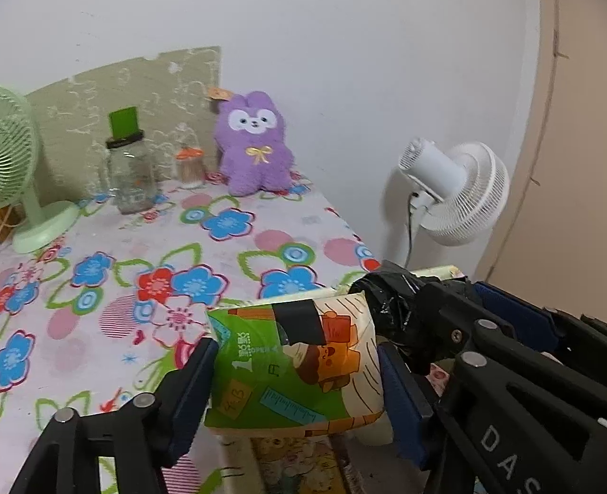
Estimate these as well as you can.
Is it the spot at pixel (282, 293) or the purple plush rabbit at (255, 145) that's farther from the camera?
purple plush rabbit at (255, 145)
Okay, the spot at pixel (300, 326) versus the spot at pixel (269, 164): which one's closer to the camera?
spot at pixel (300, 326)
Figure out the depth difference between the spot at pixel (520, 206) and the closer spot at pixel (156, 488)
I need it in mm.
855
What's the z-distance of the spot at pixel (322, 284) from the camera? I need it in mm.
336
